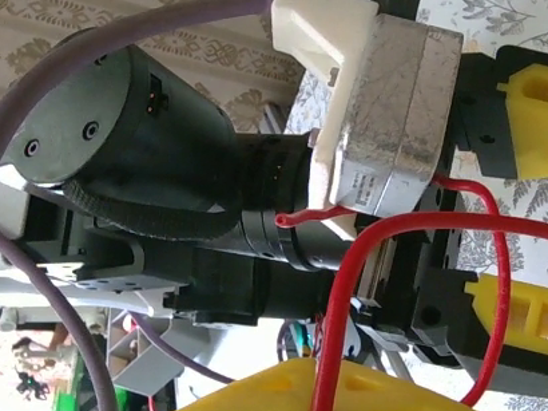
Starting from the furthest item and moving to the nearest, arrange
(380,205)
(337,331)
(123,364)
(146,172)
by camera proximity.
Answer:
(123,364), (146,172), (380,205), (337,331)

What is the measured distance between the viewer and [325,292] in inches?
19.14

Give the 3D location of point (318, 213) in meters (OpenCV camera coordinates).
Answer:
(0.016, 0.003, 0.183)

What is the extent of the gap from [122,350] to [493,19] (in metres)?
0.739

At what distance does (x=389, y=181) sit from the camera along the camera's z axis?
135mm

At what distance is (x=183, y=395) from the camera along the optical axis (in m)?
0.913

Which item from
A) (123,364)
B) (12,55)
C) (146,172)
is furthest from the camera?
(123,364)

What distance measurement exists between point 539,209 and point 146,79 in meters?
0.226

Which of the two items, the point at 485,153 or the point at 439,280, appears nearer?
the point at 439,280

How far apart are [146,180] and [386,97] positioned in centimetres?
8.7

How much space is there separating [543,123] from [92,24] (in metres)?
0.573

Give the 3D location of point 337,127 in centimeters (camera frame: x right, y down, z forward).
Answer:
(1.6, -2.0, 13.0)

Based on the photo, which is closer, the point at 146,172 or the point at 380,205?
the point at 380,205

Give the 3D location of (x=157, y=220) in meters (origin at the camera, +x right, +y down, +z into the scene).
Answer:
(-0.040, 0.005, 0.185)

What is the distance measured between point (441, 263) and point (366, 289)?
0.037 m

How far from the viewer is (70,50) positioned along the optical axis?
150mm

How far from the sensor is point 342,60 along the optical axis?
13.1cm

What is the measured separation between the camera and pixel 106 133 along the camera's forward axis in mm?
159

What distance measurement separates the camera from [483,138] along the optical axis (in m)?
0.200

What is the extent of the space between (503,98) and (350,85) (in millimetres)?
78

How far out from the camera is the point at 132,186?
174 millimetres

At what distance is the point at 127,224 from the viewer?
180 mm

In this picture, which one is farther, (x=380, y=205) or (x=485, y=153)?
(x=485, y=153)
